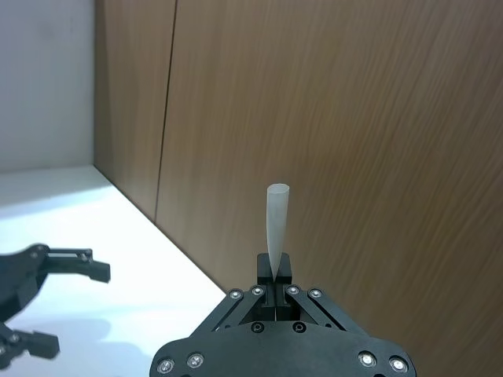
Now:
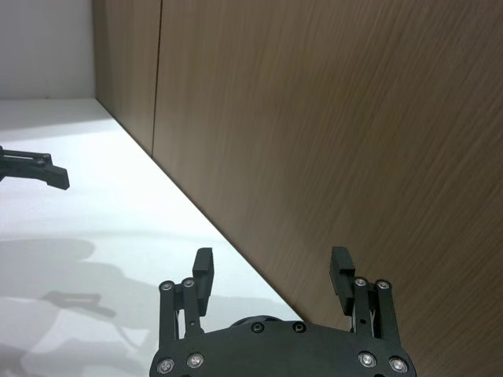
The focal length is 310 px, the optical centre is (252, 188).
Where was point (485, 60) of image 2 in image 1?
[464, 160]
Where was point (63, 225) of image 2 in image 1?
[76, 304]
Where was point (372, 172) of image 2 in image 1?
[378, 245]
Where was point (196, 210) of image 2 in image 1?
[204, 276]
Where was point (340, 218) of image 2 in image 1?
[351, 286]
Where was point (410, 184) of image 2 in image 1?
[414, 256]
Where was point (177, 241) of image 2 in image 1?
[189, 311]
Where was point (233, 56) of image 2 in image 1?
[240, 139]
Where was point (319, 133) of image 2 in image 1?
[326, 210]
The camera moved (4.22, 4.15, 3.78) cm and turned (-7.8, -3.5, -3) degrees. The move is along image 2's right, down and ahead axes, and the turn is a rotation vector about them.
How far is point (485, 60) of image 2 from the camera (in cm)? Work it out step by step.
Same point in image 1: (464, 160)
Lens distortion: small
Without the rotation = (464, 160) rotated by (7.8, 3.5, 3) degrees = (500, 127)
Disparity in y = 127 - 60 = 67 px
Pixels from centre = 127 - 188 = -61 px
Depth = (focal length * move down - pixels from centre * move ahead) / disparity = (310 * 4.15 - (-61) * 3.78) / 67 = (1286.5 - (-230.58)) / 67 = 1517.08 / 67 = 22.6 cm
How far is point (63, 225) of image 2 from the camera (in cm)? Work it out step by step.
Same point in image 1: (76, 304)
Lens distortion: small
Without the rotation = (76, 304) rotated by (7.8, 3.5, 3) degrees = (102, 247)
Disparity in x = 102 - 63 = 39 px
Pixels from centre = 102 - 252 = -150 px
Depth = (focal length * move right - pixels from centre * move ahead) / disparity = (310 * 4.22 - (-150) * 3.78) / 39 = (1308.2 - (-567)) / 39 = 1875.2 / 39 = 48.1 cm
